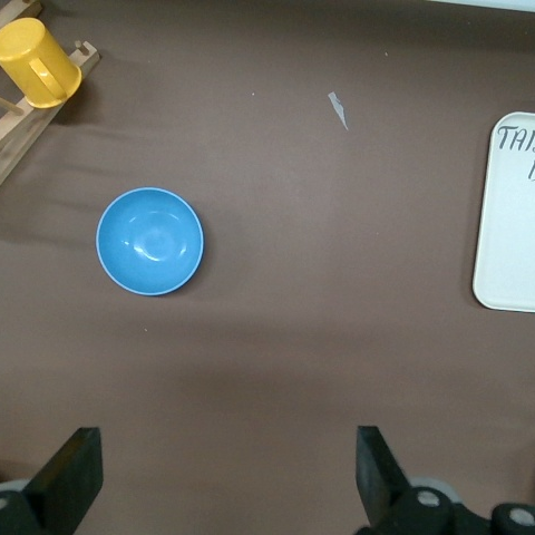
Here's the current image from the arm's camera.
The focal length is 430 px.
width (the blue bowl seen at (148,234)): 134 mm
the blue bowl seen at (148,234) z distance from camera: 572 mm
